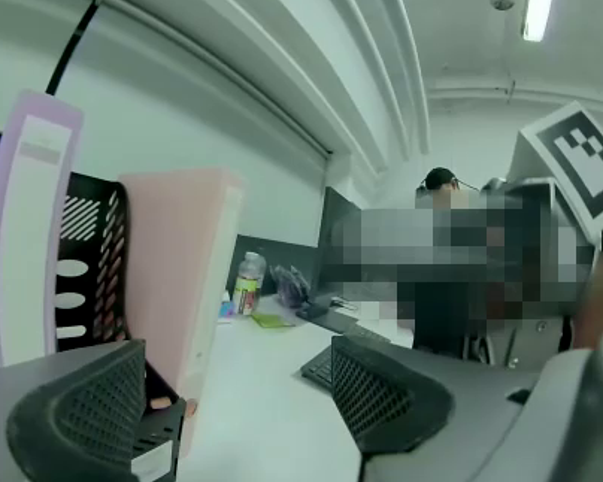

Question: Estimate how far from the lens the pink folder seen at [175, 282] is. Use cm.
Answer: 17.3

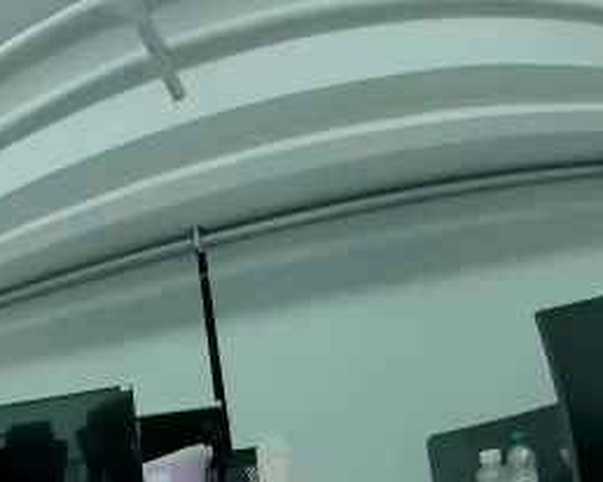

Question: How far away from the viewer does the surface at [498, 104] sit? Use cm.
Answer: 125.8

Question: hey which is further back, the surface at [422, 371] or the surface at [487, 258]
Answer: surface at [487, 258]

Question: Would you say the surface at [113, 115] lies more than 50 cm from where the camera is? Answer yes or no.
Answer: Yes

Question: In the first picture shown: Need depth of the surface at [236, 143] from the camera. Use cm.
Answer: 99.1

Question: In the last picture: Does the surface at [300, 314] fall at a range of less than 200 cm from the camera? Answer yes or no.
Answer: Yes

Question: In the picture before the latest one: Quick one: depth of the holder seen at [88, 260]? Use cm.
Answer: 23.1

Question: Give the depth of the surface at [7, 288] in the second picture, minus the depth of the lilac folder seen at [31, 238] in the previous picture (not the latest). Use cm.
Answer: 110.5

